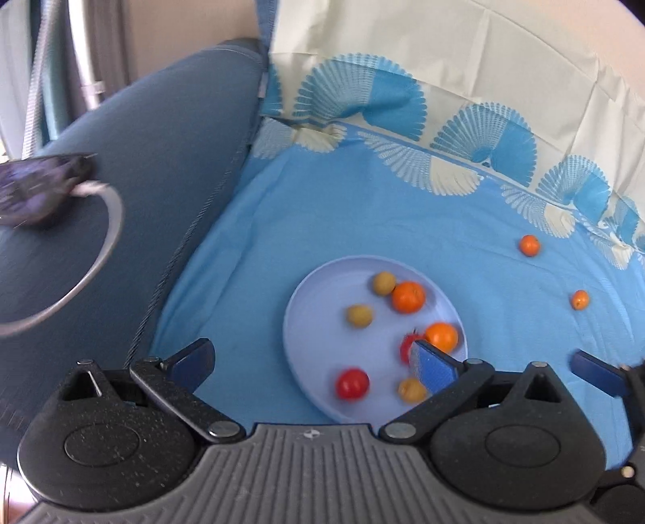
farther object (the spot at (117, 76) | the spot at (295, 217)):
The spot at (117, 76).
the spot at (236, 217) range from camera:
14.0 inches.
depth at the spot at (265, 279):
12.9 inches.
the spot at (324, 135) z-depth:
20.3 inches.
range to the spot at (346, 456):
2.1 inches.
